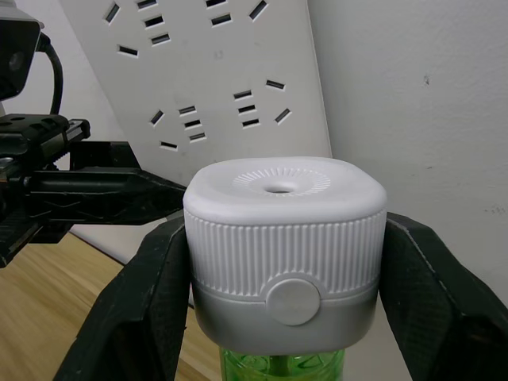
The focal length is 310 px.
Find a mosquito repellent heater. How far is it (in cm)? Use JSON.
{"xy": [284, 254], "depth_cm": 7.0}
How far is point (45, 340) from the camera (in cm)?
35.5
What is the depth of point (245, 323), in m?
0.077
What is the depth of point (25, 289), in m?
0.420
